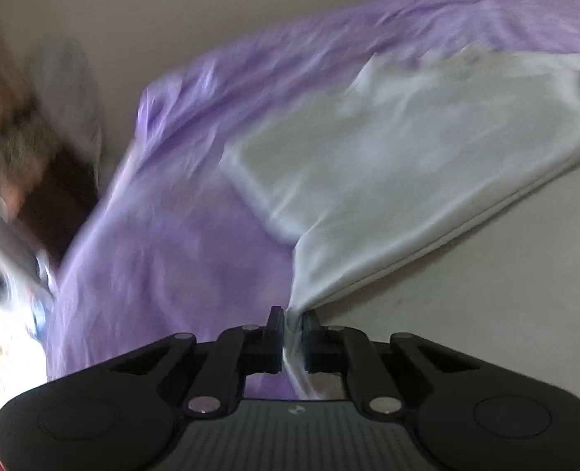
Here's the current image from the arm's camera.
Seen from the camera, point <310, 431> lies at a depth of 0.053 m.
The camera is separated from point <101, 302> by 0.216 m.
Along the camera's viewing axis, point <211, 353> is 0.086 m out.
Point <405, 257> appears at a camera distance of 0.166 m.
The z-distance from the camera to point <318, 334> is 0.107 m.
